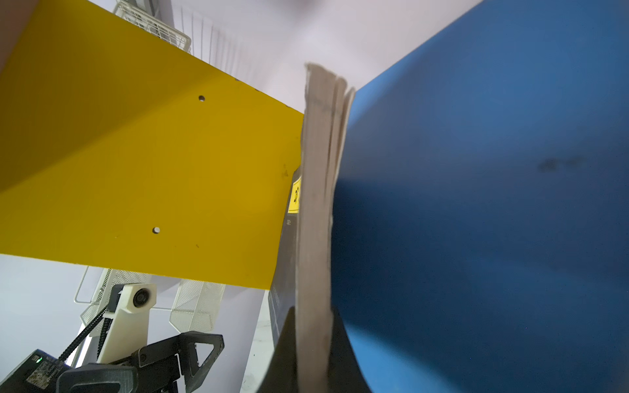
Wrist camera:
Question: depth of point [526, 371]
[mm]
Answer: 66

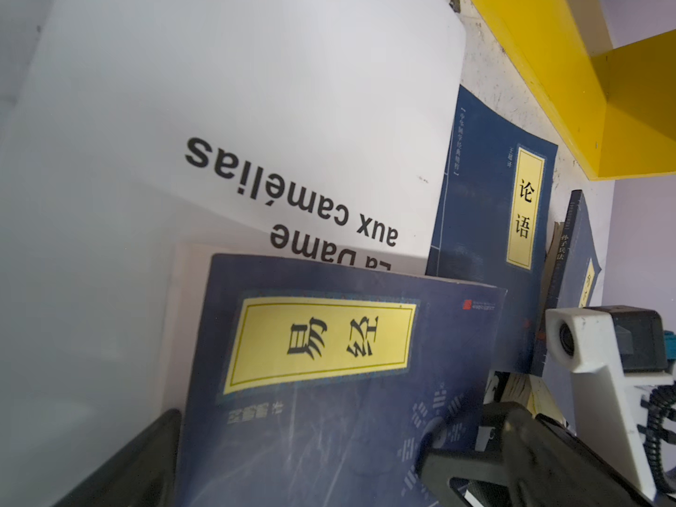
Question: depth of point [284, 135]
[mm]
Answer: 123

